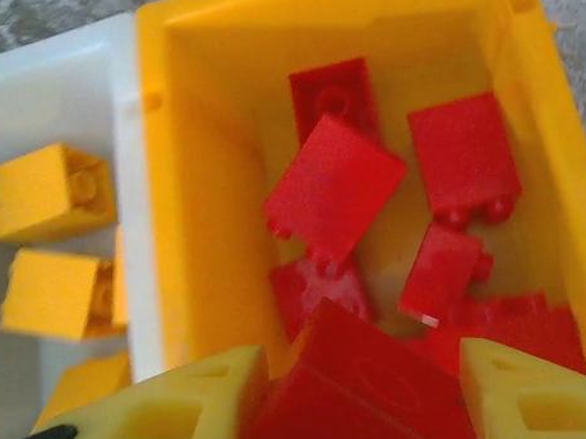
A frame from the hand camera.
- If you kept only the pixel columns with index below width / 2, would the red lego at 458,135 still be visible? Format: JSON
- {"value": "no"}
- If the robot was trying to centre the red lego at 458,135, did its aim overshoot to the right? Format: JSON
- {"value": "no"}
